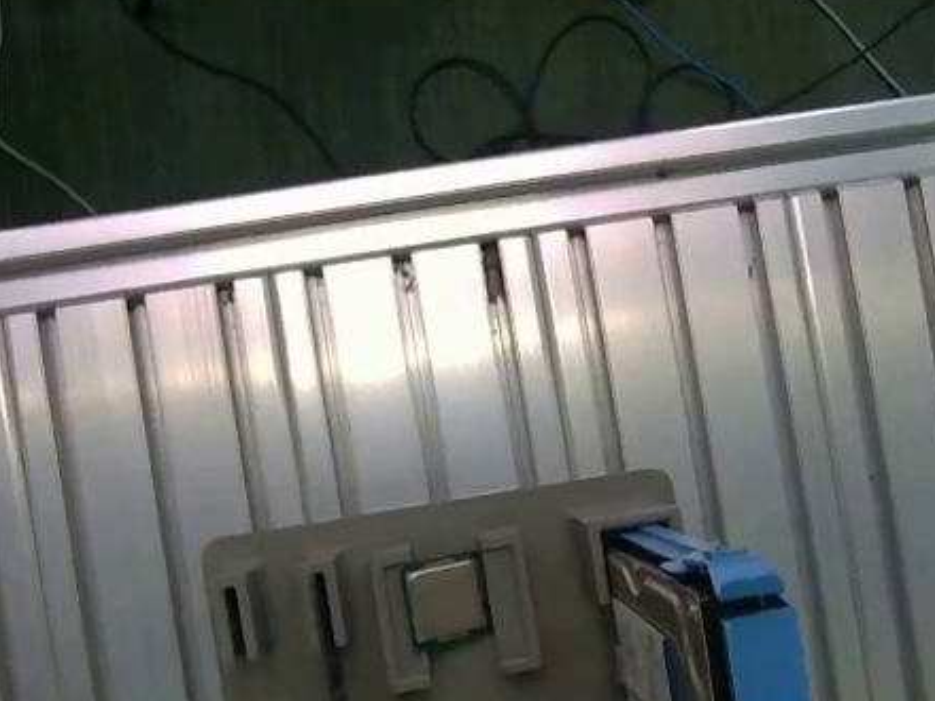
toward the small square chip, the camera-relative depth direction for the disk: farther
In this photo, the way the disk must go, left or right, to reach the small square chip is left.
